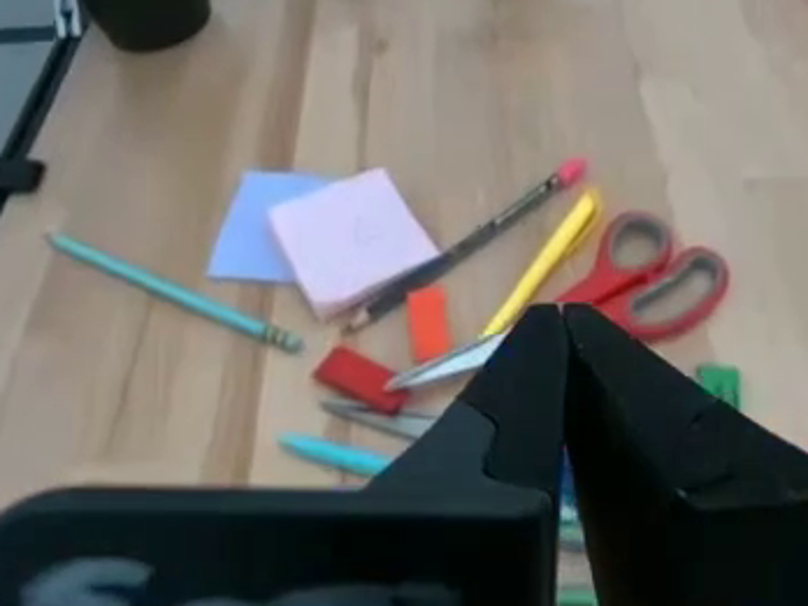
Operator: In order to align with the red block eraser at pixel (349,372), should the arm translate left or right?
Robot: left
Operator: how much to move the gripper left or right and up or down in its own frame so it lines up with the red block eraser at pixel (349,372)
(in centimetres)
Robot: 8.0 cm left, then 15.8 cm down
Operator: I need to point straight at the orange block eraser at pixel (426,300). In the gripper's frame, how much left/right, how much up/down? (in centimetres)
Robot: 4.3 cm left, then 13.8 cm down
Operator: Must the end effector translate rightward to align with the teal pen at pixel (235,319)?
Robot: no
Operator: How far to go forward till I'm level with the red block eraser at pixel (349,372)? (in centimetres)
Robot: 23.0 cm
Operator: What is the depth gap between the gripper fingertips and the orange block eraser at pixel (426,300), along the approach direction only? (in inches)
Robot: 10.6 in
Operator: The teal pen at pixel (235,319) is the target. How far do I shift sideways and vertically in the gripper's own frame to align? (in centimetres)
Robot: 14.6 cm left, then 14.6 cm down
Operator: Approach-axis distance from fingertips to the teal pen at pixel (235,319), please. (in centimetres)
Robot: 26.3 cm
